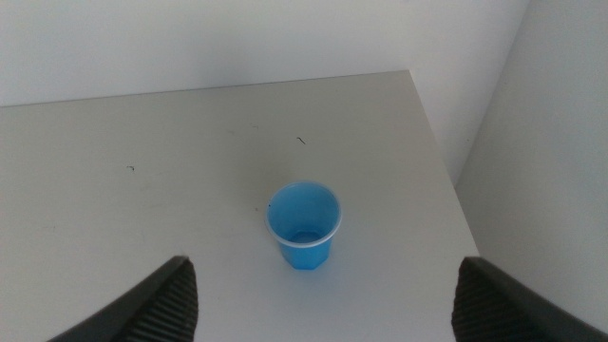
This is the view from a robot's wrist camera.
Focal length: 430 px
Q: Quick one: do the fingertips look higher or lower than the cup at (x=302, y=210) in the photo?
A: The fingertips are lower in the photo.
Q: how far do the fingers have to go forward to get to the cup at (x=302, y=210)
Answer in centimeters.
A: 30.2cm more.
